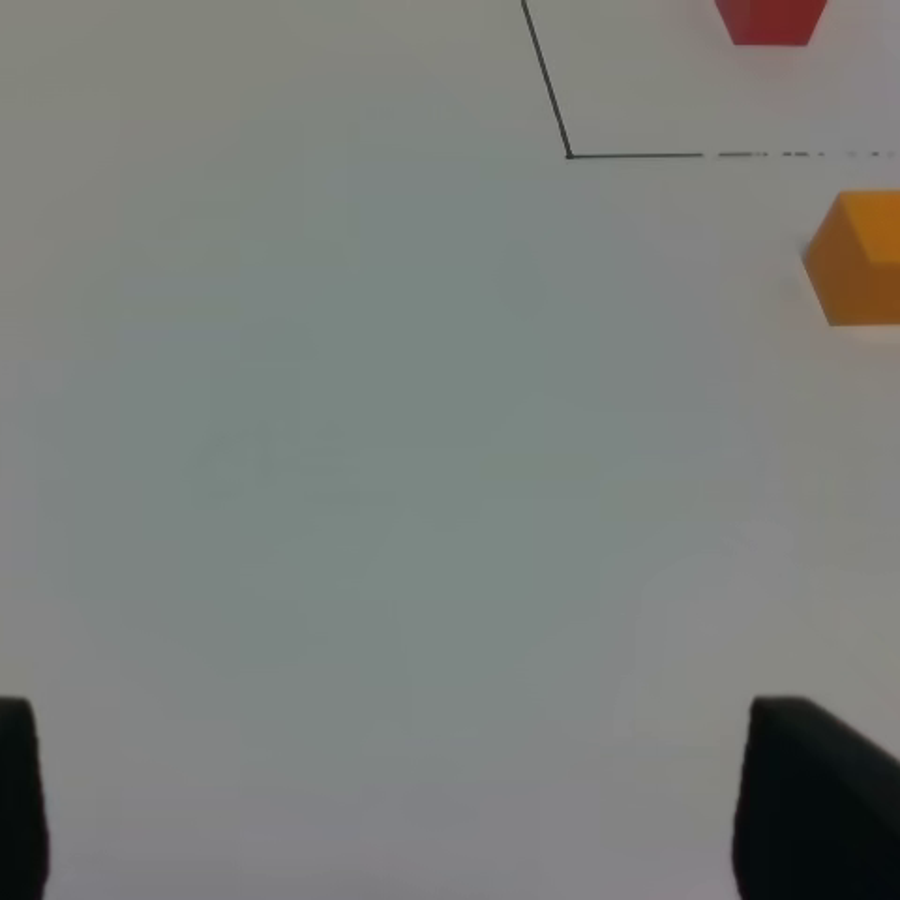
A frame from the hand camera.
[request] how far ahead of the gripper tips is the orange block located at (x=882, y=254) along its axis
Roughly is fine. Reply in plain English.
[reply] Around 35cm forward.
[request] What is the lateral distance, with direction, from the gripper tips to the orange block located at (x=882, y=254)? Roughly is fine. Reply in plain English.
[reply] Best guess: 20cm right.
